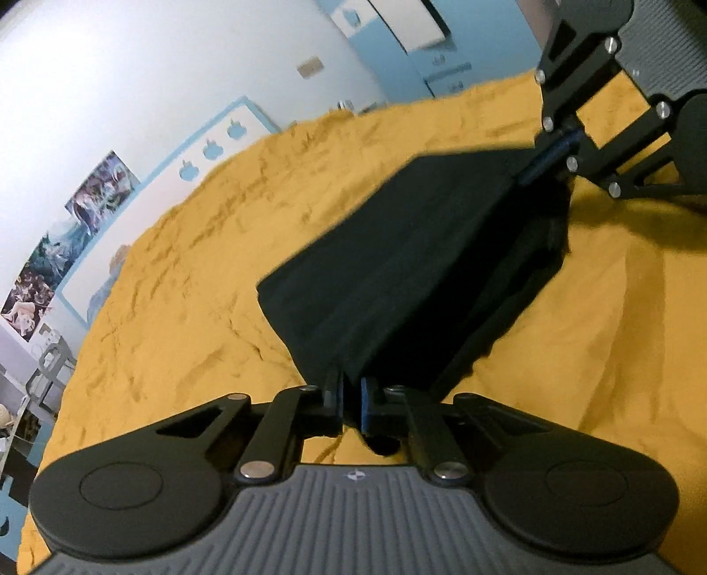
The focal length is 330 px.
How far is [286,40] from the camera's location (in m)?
1.55

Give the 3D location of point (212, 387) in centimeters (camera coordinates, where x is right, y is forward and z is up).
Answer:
(-13.8, 29.5, -8.4)

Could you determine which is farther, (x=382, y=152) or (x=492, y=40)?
(x=492, y=40)

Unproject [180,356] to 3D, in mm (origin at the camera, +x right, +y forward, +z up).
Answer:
(-237, 408, -75)

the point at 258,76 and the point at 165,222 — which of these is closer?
the point at 165,222

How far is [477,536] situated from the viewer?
4.5cm

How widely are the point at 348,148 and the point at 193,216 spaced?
30.40 inches

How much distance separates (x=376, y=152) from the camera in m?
0.52

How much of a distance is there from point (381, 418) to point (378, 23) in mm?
2021

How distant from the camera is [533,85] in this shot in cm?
35.9

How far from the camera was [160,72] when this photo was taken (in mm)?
1309

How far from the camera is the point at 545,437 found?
0.212 feet

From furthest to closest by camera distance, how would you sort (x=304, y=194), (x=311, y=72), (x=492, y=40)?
(x=311, y=72) > (x=492, y=40) > (x=304, y=194)

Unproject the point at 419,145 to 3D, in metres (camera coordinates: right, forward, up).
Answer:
(0.092, 0.429, 0.220)

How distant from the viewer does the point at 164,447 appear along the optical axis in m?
0.06

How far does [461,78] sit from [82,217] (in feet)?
7.21

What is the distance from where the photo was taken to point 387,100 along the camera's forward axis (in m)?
1.96

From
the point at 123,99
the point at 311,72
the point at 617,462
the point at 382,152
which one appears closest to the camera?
the point at 617,462

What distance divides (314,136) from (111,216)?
1.24 meters

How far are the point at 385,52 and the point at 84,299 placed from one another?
227.8 centimetres

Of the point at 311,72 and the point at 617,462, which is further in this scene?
the point at 311,72

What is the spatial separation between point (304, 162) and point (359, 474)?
0.95 m

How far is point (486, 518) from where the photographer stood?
0.05m
